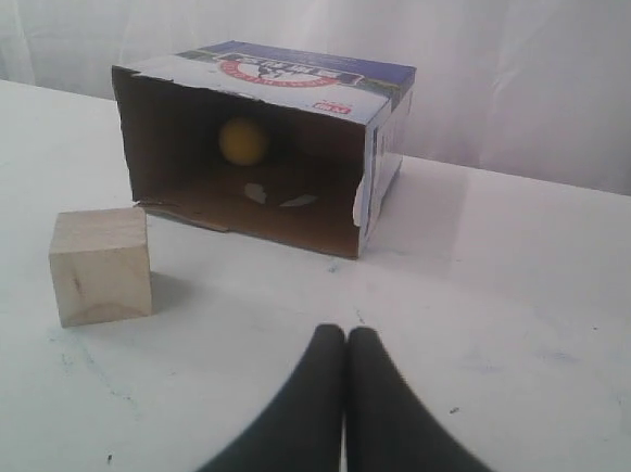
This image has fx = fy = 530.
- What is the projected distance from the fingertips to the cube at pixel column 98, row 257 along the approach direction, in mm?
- Estimated 235 millimeters.
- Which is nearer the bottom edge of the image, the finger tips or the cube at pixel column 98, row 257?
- The finger tips are nearer the bottom of the image than the cube at pixel column 98, row 257.
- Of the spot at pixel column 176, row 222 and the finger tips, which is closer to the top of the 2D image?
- The spot at pixel column 176, row 222 is closer to the top edge than the finger tips.
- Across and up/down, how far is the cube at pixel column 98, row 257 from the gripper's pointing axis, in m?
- Move the gripper 0.16 meters left and 0.08 meters down.
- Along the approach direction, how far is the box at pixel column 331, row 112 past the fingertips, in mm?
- Around 345 millimeters forward.
